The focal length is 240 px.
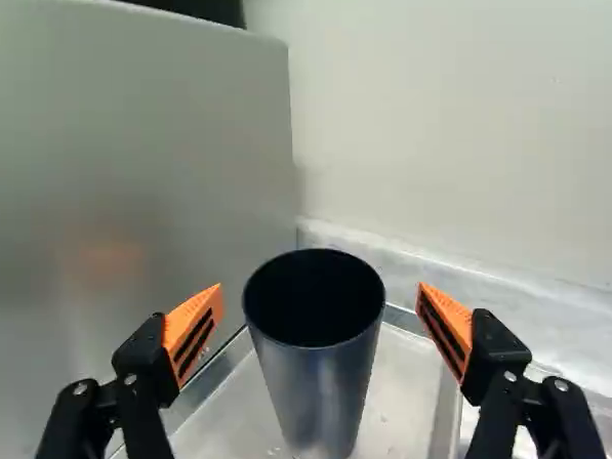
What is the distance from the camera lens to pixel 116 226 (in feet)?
0.53

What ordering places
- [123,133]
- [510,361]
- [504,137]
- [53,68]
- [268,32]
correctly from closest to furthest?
[510,361] < [53,68] < [123,133] < [504,137] < [268,32]

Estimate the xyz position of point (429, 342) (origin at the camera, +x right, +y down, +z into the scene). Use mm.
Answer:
(152, 141, 294)

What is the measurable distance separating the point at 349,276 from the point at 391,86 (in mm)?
227

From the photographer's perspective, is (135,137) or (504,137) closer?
(135,137)

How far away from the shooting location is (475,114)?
24.5 cm

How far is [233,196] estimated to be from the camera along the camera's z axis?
9.26 inches

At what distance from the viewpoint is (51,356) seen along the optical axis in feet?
0.48

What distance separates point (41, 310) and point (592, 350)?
1.572 feet

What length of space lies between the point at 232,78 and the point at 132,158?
10.3 centimetres

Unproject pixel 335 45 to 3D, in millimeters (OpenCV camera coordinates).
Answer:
(35, -216, 290)

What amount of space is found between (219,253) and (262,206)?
70mm

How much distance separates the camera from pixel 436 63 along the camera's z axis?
246mm

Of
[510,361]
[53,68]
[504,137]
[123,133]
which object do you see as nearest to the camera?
[510,361]

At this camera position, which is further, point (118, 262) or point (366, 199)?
point (366, 199)

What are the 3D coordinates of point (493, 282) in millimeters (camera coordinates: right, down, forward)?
(219, 62, 275)

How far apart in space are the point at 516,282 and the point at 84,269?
39.1cm

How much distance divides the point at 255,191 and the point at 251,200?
11 mm

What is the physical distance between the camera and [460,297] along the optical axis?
0.30m

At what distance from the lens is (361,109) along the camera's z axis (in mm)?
303

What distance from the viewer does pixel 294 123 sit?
0.36 m

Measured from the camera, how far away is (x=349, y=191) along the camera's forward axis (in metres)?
0.36

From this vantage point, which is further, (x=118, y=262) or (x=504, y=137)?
(x=504, y=137)
